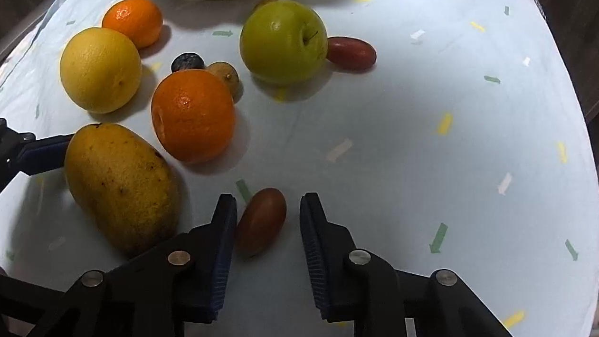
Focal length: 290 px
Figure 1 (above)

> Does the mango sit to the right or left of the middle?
left
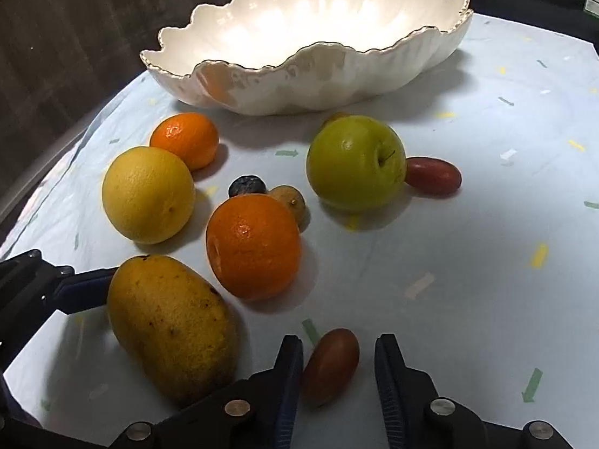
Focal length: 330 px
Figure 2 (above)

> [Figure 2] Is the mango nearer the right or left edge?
left
